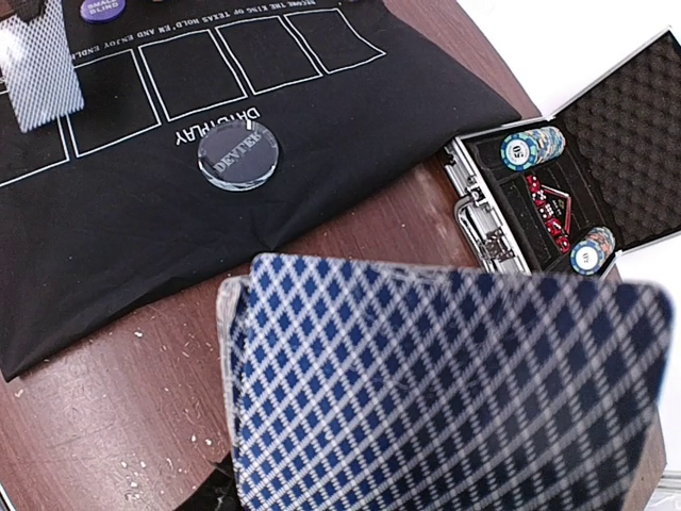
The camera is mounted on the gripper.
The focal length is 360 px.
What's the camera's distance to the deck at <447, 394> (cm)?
About 4.6 centimeters.
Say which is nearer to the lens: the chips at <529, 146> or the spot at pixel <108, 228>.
The spot at pixel <108, 228> sits closer.
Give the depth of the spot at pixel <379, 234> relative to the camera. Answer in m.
Roughly 0.287 meters from the viewpoint.
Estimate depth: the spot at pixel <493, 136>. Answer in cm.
Roughly 33.5 centimeters from the viewpoint.
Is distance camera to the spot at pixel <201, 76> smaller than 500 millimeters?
Yes.
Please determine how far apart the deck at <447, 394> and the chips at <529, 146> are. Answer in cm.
They're about 36.5 centimeters apart.
